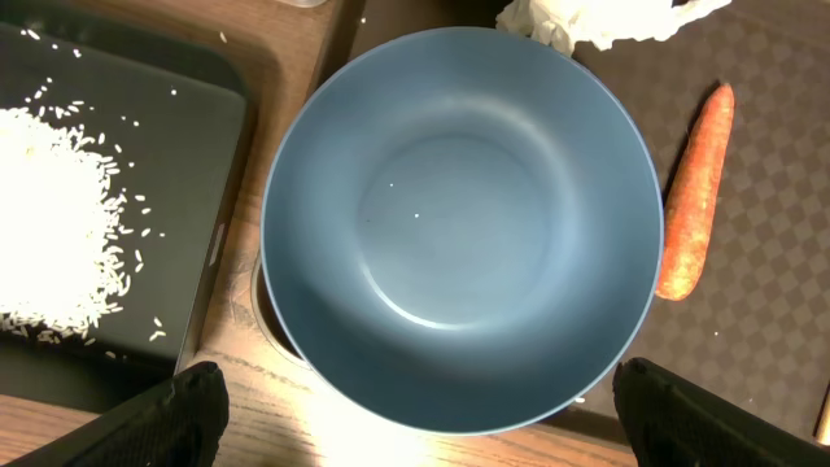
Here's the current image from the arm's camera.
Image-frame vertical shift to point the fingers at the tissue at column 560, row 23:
Up.
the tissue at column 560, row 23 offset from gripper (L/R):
Right: 8.0cm.
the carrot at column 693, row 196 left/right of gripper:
Right.
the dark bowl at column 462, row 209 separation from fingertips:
16.6cm.
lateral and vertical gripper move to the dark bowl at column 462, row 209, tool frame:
Right: 2.7cm and down: 2.5cm.
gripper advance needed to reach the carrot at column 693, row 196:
15.8cm.
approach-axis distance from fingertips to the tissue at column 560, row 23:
19.2cm.
